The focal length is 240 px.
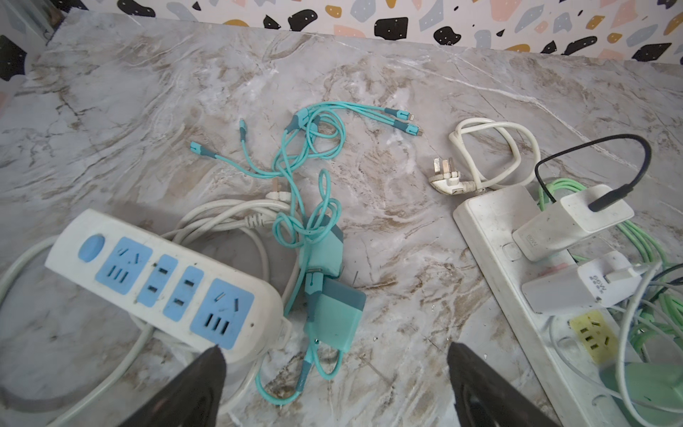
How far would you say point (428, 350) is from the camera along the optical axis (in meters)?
0.215

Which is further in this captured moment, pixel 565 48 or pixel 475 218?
pixel 565 48

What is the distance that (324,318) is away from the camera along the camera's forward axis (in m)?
0.191

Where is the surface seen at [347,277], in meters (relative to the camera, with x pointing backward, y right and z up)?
(-0.234, 0.009, -0.051)

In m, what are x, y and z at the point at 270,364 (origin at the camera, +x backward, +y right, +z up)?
(-0.200, -0.056, -0.112)

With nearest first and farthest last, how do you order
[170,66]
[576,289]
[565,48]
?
[576,289] → [170,66] → [565,48]

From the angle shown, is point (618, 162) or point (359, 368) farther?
point (618, 162)

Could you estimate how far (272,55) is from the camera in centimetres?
34.9

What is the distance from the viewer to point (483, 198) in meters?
0.258

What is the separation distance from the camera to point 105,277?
0.574 ft

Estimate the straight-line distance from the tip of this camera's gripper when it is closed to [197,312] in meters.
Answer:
0.112

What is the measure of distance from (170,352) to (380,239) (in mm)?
209

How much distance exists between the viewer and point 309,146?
278 mm

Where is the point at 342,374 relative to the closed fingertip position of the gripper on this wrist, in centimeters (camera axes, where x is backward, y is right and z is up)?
(-10.7, 0.4, -7.0)

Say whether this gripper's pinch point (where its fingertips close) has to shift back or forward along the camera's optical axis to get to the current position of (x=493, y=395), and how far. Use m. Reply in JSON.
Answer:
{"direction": "back", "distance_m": 0.028}

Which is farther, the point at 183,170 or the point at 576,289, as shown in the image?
the point at 183,170

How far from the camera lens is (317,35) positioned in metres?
0.379

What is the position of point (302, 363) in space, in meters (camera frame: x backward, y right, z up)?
(-0.202, -0.029, -0.112)

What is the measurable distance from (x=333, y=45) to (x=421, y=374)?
423 millimetres

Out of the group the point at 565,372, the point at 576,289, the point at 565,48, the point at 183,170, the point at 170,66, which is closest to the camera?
the point at 576,289

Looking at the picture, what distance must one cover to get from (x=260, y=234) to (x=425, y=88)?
30.7 centimetres

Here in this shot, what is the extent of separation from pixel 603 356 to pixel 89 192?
50.2cm

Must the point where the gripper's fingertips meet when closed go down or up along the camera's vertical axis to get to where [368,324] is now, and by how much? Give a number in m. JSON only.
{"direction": "down", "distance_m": 0.037}

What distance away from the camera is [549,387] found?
0.691ft

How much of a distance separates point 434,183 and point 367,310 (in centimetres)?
16.0

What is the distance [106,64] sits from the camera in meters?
0.312

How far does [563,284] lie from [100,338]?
37.2 centimetres
